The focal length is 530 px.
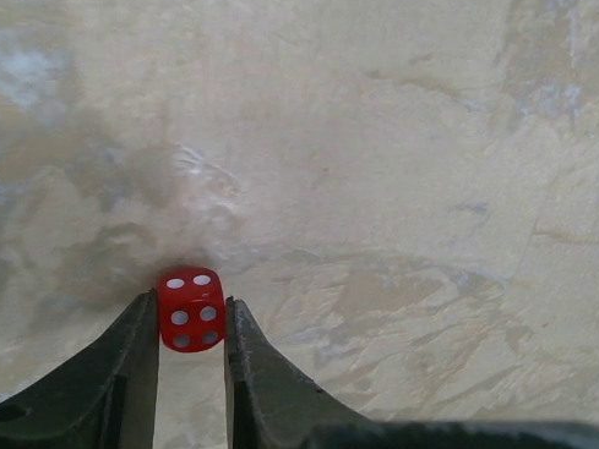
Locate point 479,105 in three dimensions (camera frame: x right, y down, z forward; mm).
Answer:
(55, -37, 173)

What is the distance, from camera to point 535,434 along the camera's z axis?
0.037 meters

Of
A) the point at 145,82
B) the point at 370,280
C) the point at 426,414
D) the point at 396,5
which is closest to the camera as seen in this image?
the point at 145,82

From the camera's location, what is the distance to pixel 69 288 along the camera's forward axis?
141 millimetres

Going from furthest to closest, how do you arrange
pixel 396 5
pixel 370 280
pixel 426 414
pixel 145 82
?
pixel 426 414, pixel 370 280, pixel 396 5, pixel 145 82

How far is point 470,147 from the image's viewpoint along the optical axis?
179mm

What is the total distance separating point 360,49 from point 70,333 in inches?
4.56

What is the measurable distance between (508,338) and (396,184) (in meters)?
0.097

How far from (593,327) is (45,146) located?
9.27 inches

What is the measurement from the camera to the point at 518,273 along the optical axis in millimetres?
214

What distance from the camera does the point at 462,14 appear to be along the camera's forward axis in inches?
6.21

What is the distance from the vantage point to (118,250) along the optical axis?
0.467 ft

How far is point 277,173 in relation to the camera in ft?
0.503

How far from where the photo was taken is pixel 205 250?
15.4 cm

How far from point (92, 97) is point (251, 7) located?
4.6 centimetres

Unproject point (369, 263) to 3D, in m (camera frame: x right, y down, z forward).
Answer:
(0.022, 0.013, 0.182)

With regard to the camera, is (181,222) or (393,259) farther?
(393,259)

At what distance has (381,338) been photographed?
199mm

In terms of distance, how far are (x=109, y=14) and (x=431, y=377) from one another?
17.8 centimetres

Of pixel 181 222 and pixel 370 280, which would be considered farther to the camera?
pixel 370 280

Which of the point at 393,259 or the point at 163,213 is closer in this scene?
the point at 163,213

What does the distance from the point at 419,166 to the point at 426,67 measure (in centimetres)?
3.1

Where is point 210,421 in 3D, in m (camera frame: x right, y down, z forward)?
(-0.012, 0.025, 0.067)
